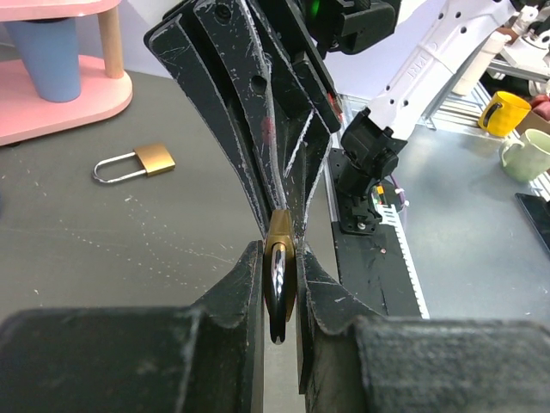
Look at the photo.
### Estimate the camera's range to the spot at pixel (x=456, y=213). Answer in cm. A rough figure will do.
Close to 64 centimetres.

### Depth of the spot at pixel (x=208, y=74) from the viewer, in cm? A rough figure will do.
That's 16 centimetres.

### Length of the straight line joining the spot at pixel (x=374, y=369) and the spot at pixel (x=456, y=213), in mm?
I get 693 millimetres.

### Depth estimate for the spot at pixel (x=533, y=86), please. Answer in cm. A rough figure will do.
Its depth is about 135 centimetres.

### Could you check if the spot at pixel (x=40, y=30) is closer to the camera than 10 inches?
no

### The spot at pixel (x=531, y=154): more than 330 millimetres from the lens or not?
yes

